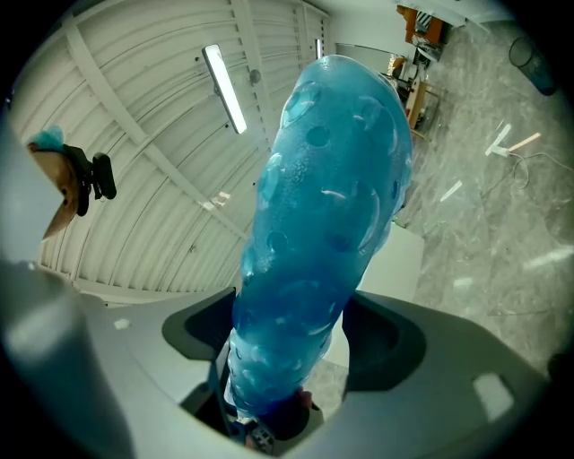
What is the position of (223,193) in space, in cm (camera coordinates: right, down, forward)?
(-112.0, -57.6, 227.6)

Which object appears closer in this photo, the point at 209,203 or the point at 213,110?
the point at 213,110

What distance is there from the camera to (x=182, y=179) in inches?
59.18

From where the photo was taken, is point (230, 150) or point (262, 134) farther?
point (262, 134)

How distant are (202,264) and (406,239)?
3.283m

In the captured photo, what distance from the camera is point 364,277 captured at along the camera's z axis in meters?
1.045

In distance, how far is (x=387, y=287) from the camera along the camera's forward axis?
981mm

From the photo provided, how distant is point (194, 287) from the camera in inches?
95.93

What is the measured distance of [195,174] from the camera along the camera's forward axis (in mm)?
1661

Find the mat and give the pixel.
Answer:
(322,232)

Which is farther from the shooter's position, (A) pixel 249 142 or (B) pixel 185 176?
(A) pixel 249 142

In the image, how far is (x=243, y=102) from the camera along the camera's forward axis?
5.566 ft

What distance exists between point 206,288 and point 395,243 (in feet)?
12.033

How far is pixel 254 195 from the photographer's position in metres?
3.083

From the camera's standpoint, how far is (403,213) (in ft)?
5.682

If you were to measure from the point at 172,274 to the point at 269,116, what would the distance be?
3375 millimetres

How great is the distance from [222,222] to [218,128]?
1621 millimetres

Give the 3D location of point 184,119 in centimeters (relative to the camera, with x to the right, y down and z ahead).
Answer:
(-123.6, -128.2, 116.2)
